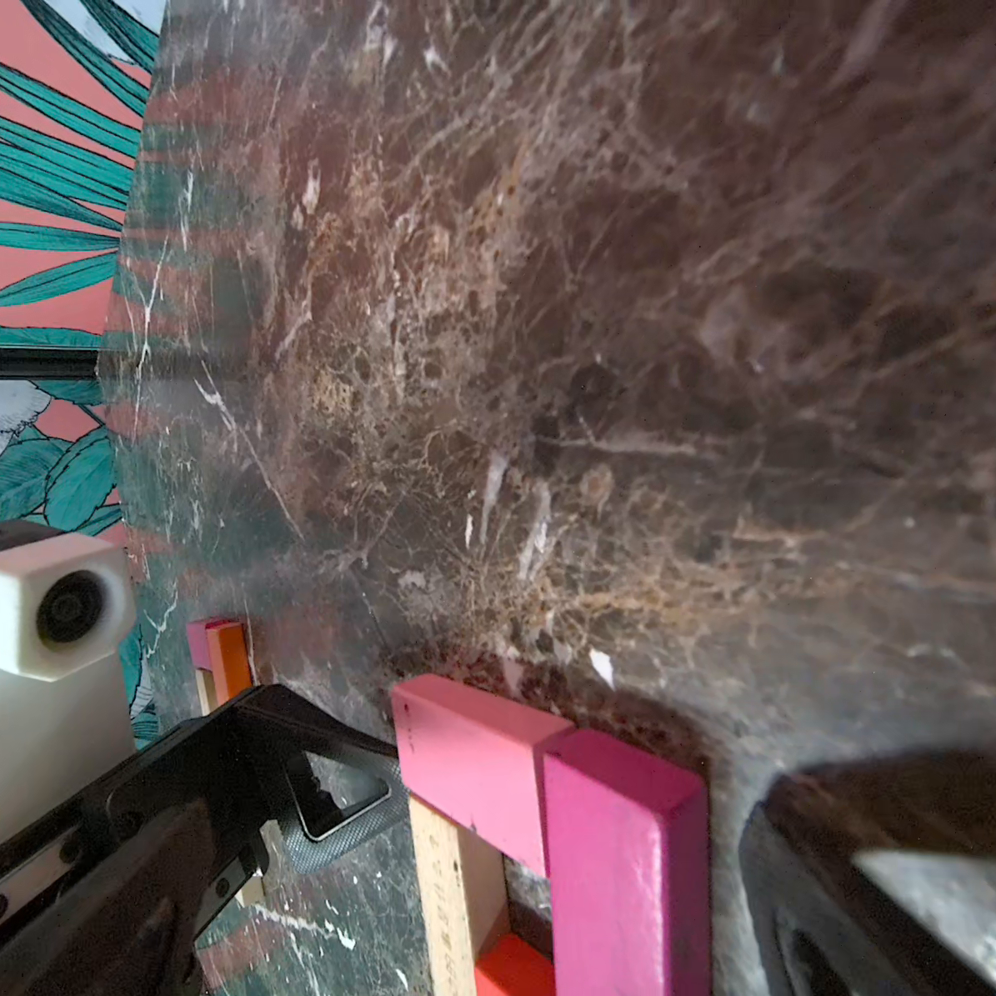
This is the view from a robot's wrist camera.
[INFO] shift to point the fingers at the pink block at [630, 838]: right by 2.8 centimetres and down by 0.6 centimetres
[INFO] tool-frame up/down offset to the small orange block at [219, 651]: down by 12.8 centimetres
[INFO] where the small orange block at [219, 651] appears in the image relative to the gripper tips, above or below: above
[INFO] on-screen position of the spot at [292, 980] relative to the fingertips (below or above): below
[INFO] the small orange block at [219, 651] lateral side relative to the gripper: left
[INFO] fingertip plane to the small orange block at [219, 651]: 19.9 centimetres
